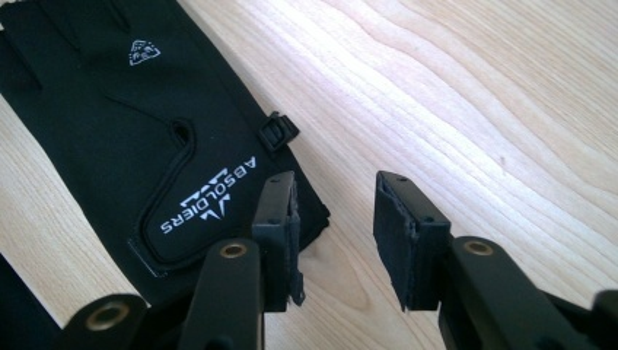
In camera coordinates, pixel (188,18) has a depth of 174 mm.
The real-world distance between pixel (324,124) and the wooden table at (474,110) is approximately 81 mm.
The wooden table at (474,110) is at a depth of 170 mm.
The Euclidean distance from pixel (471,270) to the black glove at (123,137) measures 151 mm.
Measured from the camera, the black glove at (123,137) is 147 mm away.
